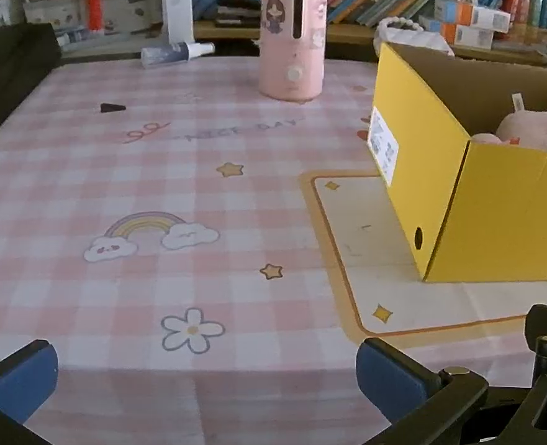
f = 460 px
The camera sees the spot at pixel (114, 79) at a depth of 64.0 cm.
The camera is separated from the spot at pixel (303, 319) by 30.3 cm.
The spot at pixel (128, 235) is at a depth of 35.8 cm.
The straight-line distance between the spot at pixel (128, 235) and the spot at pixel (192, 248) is 5.4 cm.
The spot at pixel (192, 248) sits 35.0 cm from the camera.
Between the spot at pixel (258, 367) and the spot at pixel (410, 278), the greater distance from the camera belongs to the spot at pixel (410, 278).
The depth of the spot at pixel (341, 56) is 79.7 cm.
